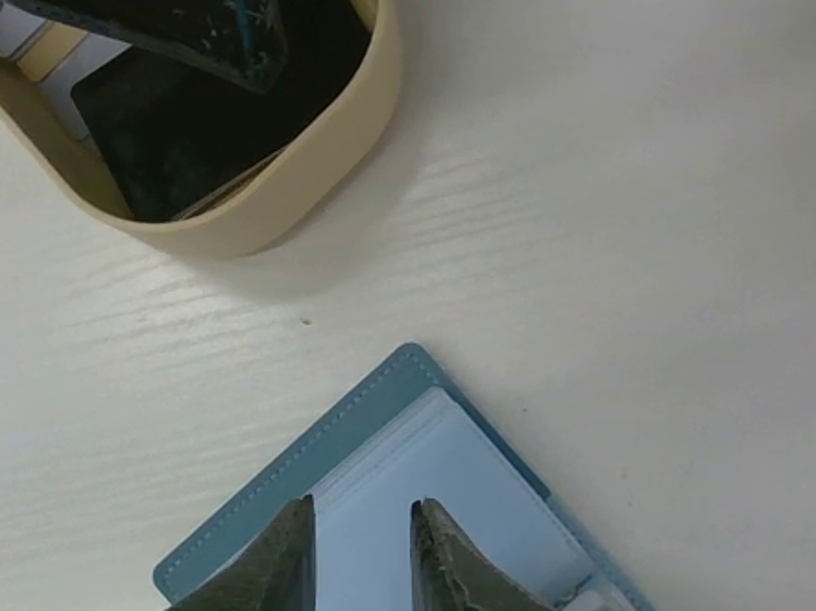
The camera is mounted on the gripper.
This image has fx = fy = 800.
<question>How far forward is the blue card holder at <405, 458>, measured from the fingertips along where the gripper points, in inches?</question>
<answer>2</answer>
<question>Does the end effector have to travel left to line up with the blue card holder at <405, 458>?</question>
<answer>No.</answer>
